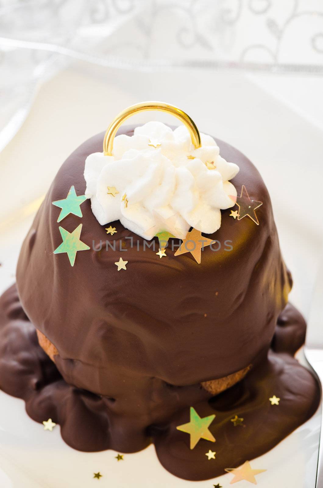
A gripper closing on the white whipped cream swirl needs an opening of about 3.3 cm.
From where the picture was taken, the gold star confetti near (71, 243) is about 19.0 cm away.
